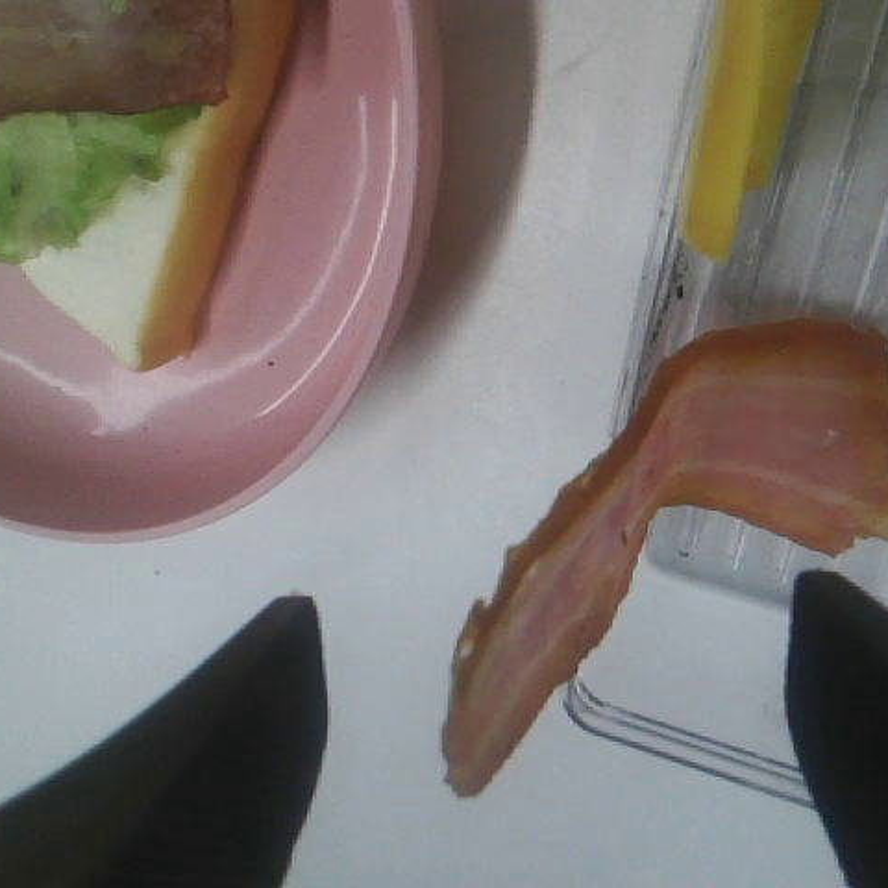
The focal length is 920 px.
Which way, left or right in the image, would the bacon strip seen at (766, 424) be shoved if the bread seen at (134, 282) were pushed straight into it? right
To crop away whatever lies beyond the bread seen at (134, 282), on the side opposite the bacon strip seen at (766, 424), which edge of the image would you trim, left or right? left
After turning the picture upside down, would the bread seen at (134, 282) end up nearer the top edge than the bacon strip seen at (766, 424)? no
